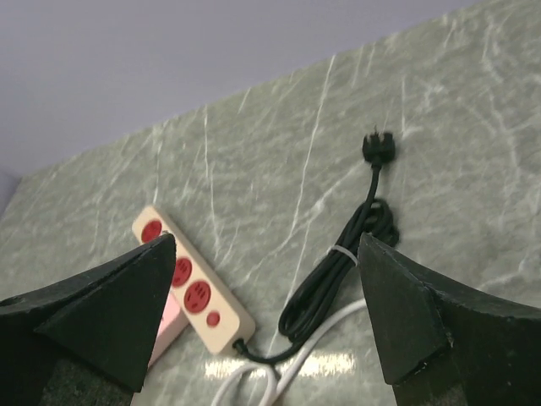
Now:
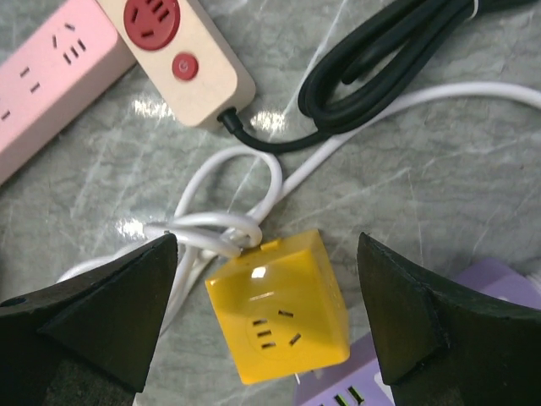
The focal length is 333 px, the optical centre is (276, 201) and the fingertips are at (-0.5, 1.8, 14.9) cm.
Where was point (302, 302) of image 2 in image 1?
out of view
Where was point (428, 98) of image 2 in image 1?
[352, 310]
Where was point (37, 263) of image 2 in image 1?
out of view
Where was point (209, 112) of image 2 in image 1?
[226, 342]
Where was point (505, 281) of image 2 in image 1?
out of view
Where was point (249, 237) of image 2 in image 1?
out of view
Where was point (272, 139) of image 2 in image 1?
[268, 356]
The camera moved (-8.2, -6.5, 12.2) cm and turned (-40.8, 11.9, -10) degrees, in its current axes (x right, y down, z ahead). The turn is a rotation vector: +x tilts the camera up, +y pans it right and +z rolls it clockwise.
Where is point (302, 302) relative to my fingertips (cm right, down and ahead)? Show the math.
In image 1: out of view, so can't triangulate
Estimated depth ≈ 15.9 cm
Right of the camera = (x - centre x) × depth / focal length = (302 - 276) × 15.9 / 333 = 1.2 cm
Down from the camera = (y - centre y) × depth / focal length = (302 - 201) × 15.9 / 333 = 4.8 cm
Offset = (right, down, depth) - fingertips = (1.2, 4.8, 15.9) - (-0.5, 1.8, 14.9) = (1.7, 3.0, 1.0) cm
Between the fingers? no
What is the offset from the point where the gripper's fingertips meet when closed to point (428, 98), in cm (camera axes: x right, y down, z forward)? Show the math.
In image 1: (352, 310)
Lens distortion: small
Without the rotation = (352, 310) rotated by (40.8, -11.9, 10) degrees = (281, 68)
Shift in x = 281 - 428 = -147 px
Pixels from centre = 281 - 276 = 5 px
Depth = (focal length × move right - pixels from centre × move ahead) / shift = (333 × (-8.2) - 5 × 12.2) / (-147) = (-2730.6 - 61) / (-147) = -2791.6 / (-147) = 19.0 cm
Right of the camera = (x - centre x) × depth / focal length = (428 - 276) × 19.0 / 333 = 8.7 cm
Down from the camera = (y - centre y) × depth / focal length = (98 - 201) × 19.0 / 333 = -5.9 cm
Offset = (right, down, depth) - fingertips = (8.7, -5.9, 19.0) - (-0.5, 1.8, 14.9) = (9.2, -7.7, 4.1) cm
Between the fingers? no
